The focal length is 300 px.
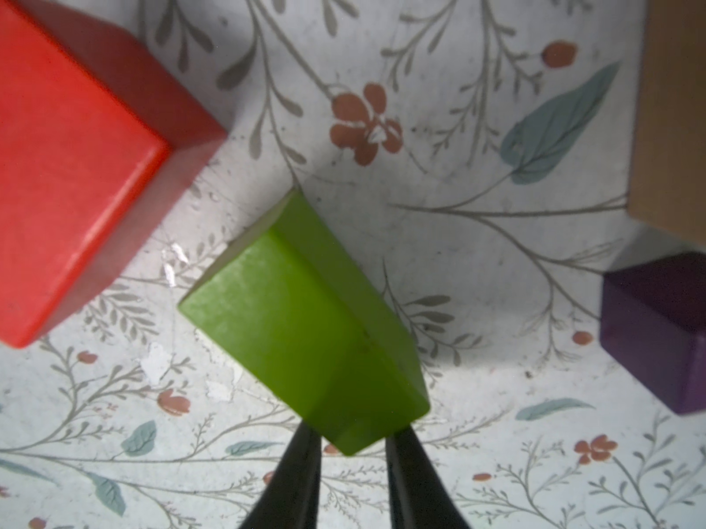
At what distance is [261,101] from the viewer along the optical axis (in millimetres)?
74

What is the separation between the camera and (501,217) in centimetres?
8.8

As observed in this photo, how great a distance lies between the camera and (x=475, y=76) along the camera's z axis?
0.239 feet

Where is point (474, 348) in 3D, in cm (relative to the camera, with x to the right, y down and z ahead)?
(4.4, 2.9, 10.8)

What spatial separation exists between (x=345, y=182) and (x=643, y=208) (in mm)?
84

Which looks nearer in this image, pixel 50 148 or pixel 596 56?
pixel 50 148

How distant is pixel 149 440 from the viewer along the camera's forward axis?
0.124 meters

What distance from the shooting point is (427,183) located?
83mm

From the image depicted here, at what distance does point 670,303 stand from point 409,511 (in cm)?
8.6

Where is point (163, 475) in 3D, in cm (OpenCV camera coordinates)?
(-8.3, 8.6, 13.3)

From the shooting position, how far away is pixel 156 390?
113mm

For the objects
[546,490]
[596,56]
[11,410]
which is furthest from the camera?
[546,490]

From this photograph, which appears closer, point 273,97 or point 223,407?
point 273,97

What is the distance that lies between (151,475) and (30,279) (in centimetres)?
11.3

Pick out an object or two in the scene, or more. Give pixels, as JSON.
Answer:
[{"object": "green block", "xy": [304, 320]}]

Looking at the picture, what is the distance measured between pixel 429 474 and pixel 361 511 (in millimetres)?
106

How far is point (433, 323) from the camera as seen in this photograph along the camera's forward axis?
103 mm

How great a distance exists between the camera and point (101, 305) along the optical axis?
97mm
